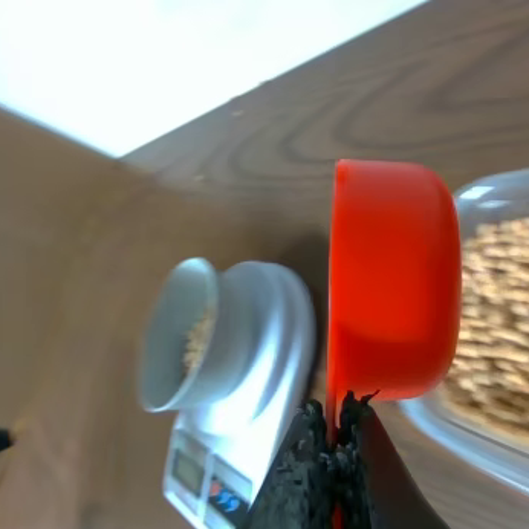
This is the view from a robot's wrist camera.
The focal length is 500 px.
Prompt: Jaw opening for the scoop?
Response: It's about 0.027 m across.

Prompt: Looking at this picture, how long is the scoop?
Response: About 0.052 m.

